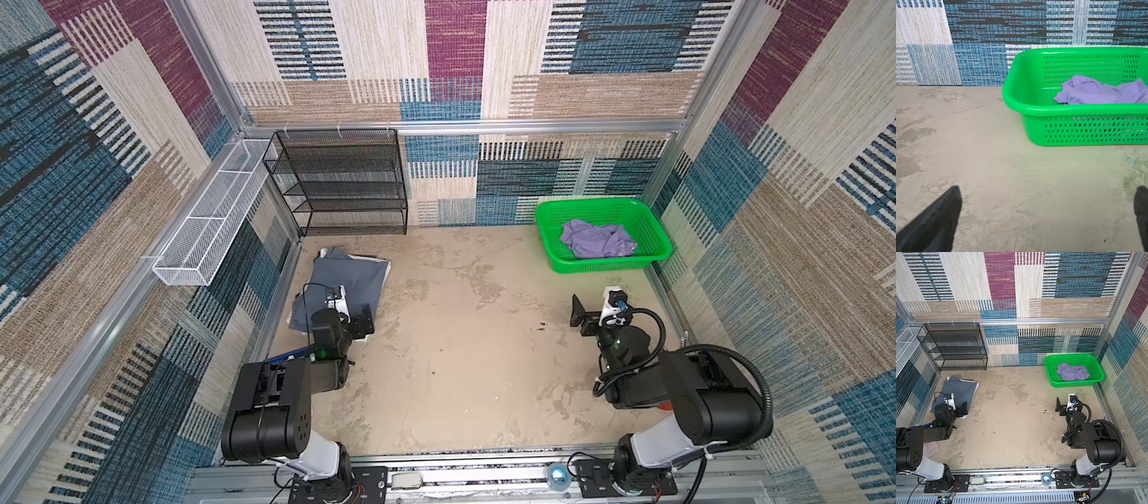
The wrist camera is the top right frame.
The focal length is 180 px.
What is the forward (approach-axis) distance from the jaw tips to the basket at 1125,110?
Estimated 134 mm.
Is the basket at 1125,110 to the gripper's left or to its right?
I'm going with right.
